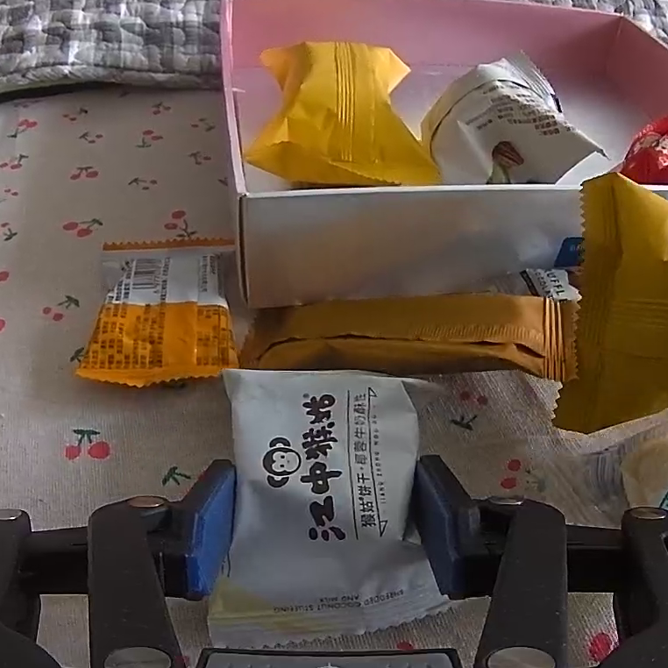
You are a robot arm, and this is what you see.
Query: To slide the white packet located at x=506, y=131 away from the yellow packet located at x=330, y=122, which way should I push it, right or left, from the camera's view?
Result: Right.
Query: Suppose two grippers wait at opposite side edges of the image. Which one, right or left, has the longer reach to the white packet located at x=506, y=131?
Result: Left.
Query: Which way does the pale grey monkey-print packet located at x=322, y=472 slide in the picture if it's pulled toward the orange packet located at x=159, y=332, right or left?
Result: Left.
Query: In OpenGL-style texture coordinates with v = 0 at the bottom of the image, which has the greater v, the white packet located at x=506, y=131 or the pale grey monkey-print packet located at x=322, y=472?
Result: The white packet.
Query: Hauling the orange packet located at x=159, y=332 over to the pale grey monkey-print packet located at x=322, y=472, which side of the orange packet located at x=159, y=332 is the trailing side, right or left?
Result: Left.
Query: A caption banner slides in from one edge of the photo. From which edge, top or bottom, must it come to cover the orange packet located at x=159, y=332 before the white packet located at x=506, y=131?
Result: Bottom.
